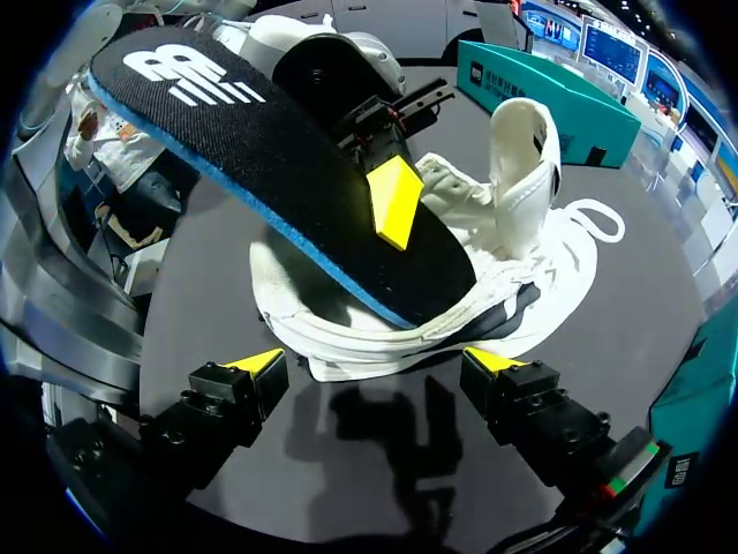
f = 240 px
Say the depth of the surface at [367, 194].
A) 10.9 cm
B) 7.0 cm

A

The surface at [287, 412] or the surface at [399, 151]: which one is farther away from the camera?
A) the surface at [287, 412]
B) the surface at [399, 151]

A

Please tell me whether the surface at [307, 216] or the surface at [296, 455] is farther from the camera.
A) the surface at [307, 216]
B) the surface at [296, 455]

B

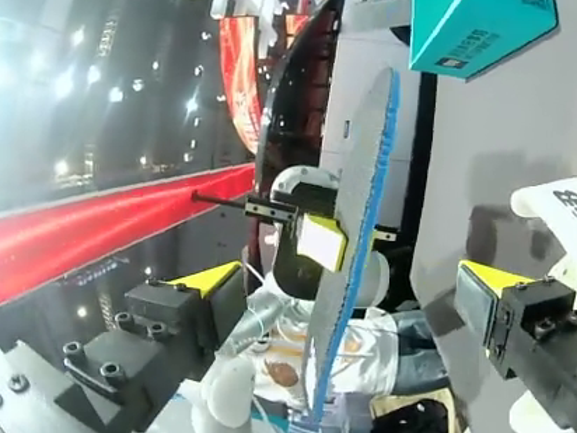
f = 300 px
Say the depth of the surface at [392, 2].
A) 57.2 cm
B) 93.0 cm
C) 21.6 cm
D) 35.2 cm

A

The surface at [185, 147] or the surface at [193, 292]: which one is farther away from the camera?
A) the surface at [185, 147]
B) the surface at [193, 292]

A

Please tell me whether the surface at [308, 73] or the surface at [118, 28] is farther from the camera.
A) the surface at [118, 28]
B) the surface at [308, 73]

A

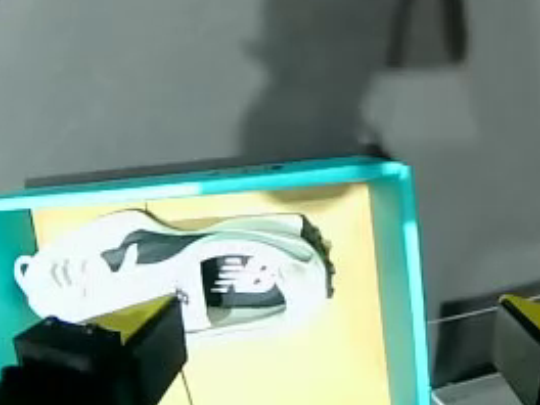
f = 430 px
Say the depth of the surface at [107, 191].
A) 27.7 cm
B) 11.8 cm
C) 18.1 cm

A

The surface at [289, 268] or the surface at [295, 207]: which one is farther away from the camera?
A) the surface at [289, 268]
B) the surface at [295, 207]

B

